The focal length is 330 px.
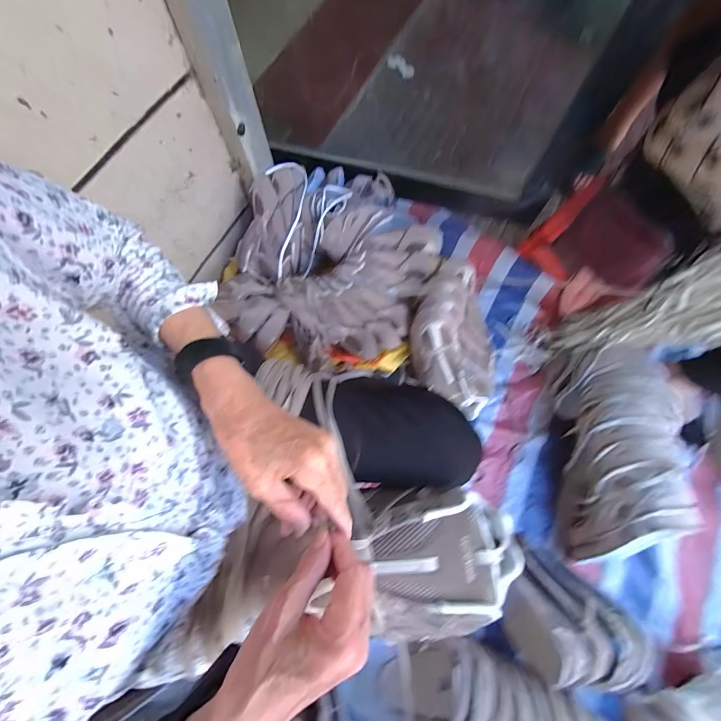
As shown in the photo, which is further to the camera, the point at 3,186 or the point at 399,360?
the point at 399,360

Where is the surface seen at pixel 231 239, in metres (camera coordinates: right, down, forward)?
(-0.337, -0.316, 0.873)

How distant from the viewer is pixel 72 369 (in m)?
0.214

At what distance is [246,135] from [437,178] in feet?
1.575

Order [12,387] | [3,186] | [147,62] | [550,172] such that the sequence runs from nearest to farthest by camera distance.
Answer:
[12,387] → [3,186] → [147,62] → [550,172]

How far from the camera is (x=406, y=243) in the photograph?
2.651ft

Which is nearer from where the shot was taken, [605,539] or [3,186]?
[3,186]

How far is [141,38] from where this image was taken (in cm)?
49.3

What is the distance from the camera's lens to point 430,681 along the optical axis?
2.002 feet

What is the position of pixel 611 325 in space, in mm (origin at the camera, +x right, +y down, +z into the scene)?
(562, -79, 748)

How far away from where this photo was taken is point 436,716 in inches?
22.80

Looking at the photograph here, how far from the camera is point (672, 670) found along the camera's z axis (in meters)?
0.651

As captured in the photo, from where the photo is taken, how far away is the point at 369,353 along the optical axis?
785 mm

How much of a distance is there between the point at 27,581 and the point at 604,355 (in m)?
0.948

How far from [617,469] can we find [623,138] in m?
0.896

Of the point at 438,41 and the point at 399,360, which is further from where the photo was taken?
the point at 438,41

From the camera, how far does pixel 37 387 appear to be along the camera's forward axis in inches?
7.28

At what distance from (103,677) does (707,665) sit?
101.2 centimetres

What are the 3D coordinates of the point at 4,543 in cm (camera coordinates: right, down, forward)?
(-16.6, 8.5, 15.6)

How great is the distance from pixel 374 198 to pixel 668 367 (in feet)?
2.698

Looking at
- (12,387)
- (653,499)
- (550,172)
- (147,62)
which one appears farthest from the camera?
(550,172)

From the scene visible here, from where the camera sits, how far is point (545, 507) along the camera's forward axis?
78.2 cm

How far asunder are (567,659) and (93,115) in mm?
1113
